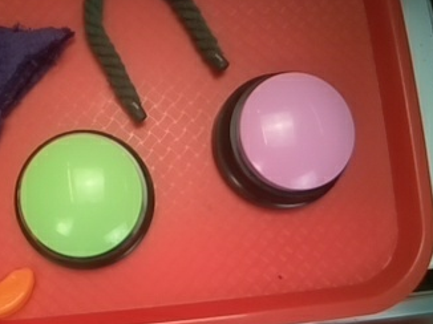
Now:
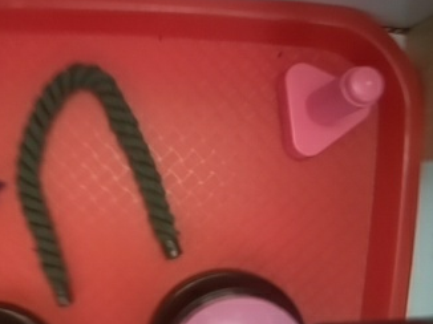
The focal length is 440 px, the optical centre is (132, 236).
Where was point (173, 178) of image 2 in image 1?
[210, 12]
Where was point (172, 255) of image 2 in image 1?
[221, 67]
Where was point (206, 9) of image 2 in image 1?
out of view
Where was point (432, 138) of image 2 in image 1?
out of view
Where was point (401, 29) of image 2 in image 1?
out of view
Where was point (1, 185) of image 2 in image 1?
[73, 33]
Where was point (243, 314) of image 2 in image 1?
[293, 82]
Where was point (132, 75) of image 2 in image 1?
out of view
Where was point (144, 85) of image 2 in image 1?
out of view
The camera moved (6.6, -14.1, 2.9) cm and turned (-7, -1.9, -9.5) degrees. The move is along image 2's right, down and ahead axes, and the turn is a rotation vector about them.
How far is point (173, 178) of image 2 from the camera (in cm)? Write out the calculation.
Match in image 1: (210, 12)
Lens distortion: too large to triangulate
Depth: about 24.0 cm
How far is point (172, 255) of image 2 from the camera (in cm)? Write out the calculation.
Match in image 1: (221, 67)
Lens distortion: small
Without the rotation = (221, 67) rotated by (7, 1.9, 9.5) degrees = (275, 20)
Disparity in y = 20 - 255 = -235 px
Pixels from centre = 20 - 236 = -216 px
Depth = (focal length * move down - pixels from centre * move ahead) / disparity = (440 * (-14.1) - (-216) * 2.9) / (-235) = (-6204 - (-626.4)) / (-235) = -5577.6 / (-235) = 23.7 cm
